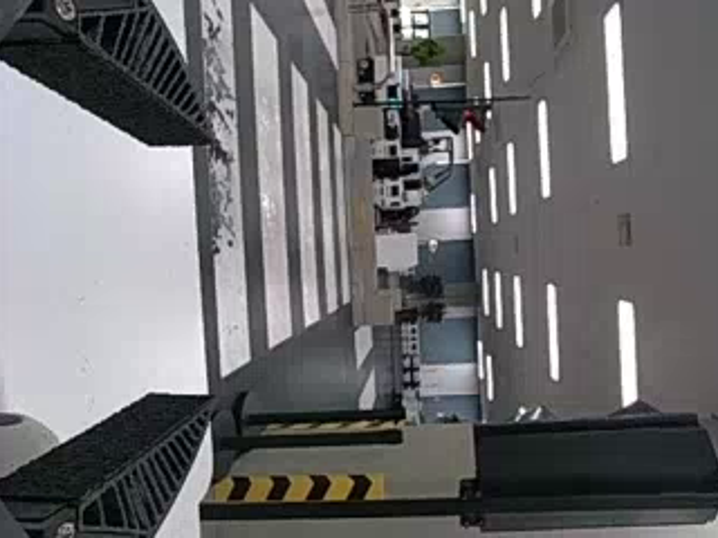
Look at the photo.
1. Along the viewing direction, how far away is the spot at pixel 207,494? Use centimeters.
225.2cm
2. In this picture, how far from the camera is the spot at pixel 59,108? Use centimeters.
41.3cm
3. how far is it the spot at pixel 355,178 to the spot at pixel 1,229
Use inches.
276.8in
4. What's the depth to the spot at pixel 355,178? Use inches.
285.6in
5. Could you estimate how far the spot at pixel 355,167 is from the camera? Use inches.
285.9in
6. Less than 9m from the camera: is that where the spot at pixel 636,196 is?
Yes
